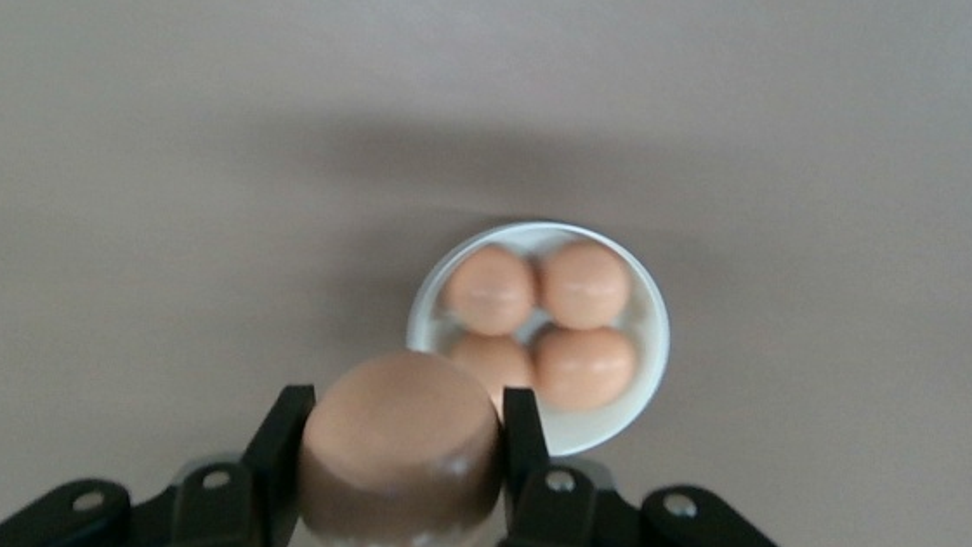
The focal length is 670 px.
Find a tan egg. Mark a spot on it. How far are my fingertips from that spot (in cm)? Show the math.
Where the fingertips would meet: at (411, 424), depth ≈ 16.4 cm
Tan egg: at (584, 367), depth ≈ 32.3 cm
Forward = object depth - fingertip depth = 32.3 - 16.4 = 15.9 cm
Right of the fingertips ≈ 7.3 cm
Down from the fingertips ≈ 3.0 cm
Total distance = √(forward² + right² + down²) = √(15.9² + 7.3² + 3.0²) = 17.8 cm
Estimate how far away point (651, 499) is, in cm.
11.0
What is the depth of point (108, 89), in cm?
33.7
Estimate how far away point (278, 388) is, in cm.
37.0
